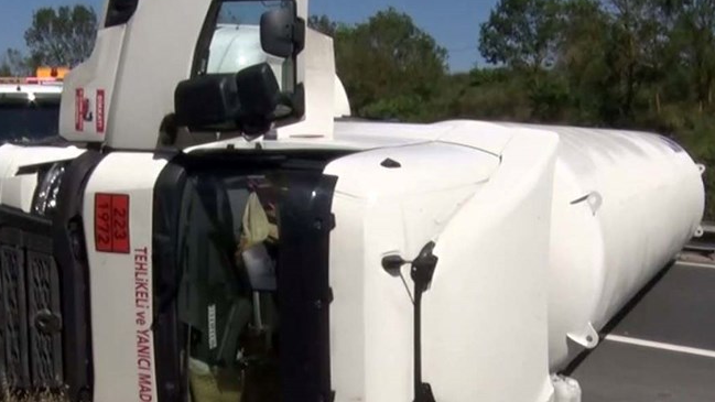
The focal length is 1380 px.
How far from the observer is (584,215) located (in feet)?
25.6

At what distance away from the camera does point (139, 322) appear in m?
6.61

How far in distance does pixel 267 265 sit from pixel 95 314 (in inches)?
41.4

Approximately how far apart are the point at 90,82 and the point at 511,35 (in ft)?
166

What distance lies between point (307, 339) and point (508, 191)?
1.25m

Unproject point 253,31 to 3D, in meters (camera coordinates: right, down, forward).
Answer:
(-0.59, -0.96, 7.88)

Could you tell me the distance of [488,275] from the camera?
6.29 metres

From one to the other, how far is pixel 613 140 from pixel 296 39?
4590 millimetres

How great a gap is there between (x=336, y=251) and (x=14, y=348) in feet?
7.57

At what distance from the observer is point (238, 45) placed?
7836mm

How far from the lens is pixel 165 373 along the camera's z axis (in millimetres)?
6534

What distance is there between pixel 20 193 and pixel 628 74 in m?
39.3

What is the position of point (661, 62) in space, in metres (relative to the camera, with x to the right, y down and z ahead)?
(9.95, -4.54, 45.13)

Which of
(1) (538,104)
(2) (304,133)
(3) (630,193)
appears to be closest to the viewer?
(2) (304,133)

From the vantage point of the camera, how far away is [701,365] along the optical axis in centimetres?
1059

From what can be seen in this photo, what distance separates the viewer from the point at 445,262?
20.1ft

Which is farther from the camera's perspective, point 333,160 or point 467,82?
point 467,82

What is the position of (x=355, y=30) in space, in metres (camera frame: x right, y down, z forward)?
(-0.08, -6.22, 50.50)

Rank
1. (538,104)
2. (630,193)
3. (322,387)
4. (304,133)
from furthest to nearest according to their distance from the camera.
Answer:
1. (538,104)
2. (630,193)
3. (304,133)
4. (322,387)

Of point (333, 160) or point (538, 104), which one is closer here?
point (333, 160)

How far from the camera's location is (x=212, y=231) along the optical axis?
6570 millimetres

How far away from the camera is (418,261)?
6.07 meters

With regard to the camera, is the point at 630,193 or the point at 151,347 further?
the point at 630,193
